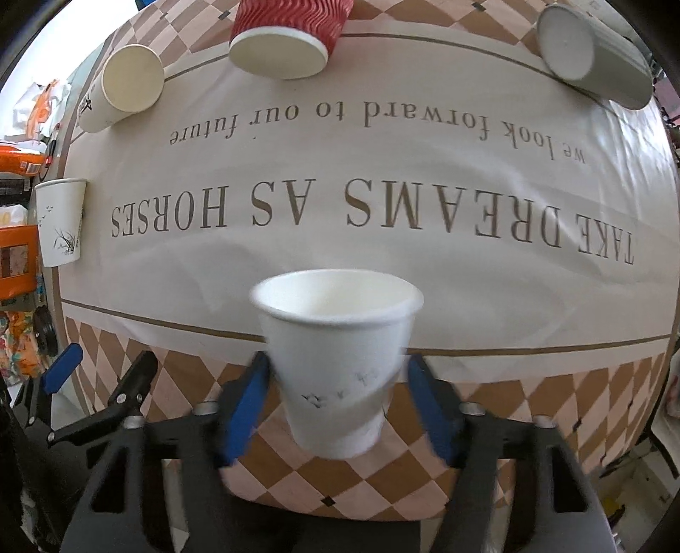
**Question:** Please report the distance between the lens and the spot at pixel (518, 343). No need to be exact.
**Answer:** 15 cm

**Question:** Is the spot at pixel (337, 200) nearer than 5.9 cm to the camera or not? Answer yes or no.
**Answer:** no

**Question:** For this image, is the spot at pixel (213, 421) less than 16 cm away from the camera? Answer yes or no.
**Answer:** yes

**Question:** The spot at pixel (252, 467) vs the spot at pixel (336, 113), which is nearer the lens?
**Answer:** the spot at pixel (336, 113)

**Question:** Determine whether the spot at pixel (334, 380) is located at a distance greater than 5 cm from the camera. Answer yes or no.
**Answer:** yes

